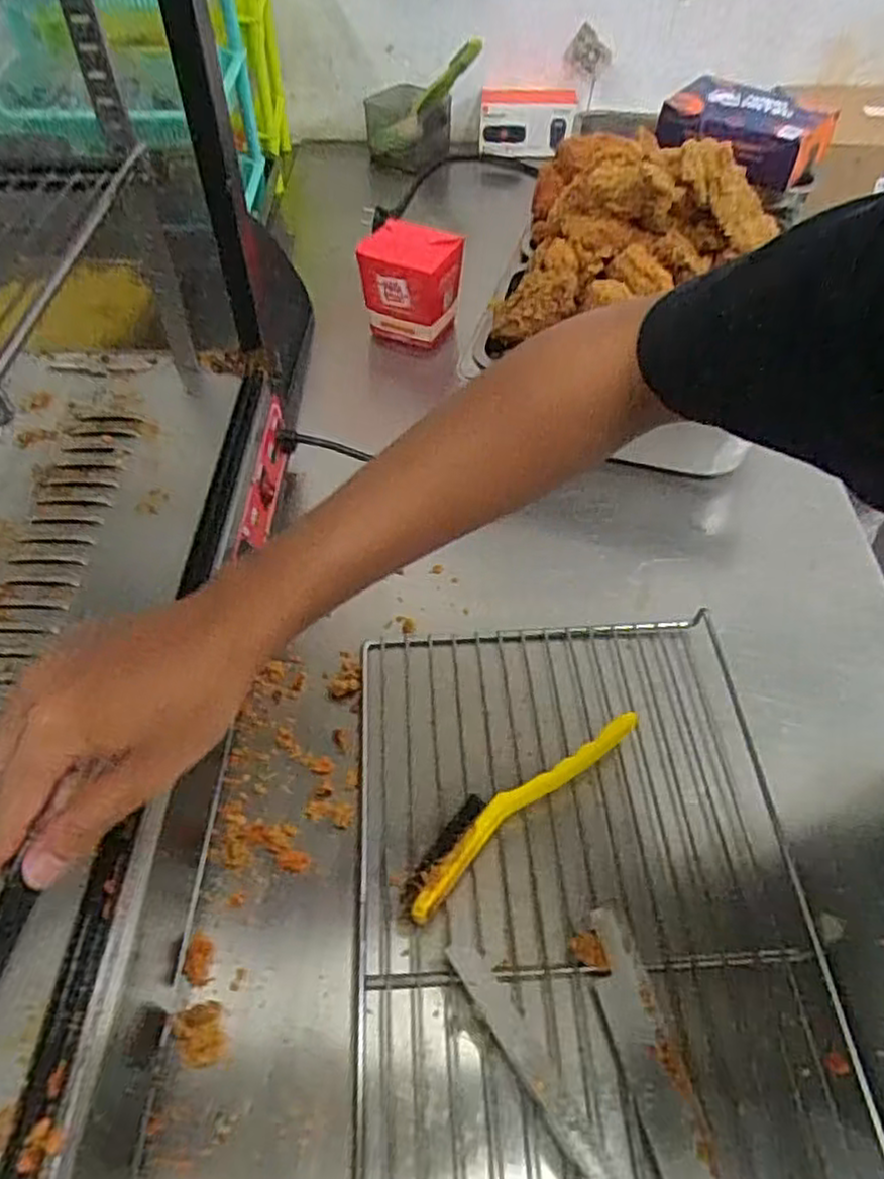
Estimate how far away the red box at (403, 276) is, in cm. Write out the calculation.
Opposite edges: (411, 222), (412, 348)
Actual size across the line of sight ≈ 15.4 cm
Apparent size = sqrt((412 - 411)^2 + (348 - 222)^2) = 126 px
Focal length ≈ 720 px
Distance = focal length * actual size / apparent size = 720 * 15.4 / 126 = 88.0 cm
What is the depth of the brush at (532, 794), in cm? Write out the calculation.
Opposite edges: (410, 920), (635, 712)
Actual size across the line of sight ≈ 22.5 cm
Apparent size = sqrt((635 - 410)^2 + (920 - 712)^2) = 306 px
Distance = focal length * actual size / apparent size = 720 * 22.5 / 306 = 52.9 cm
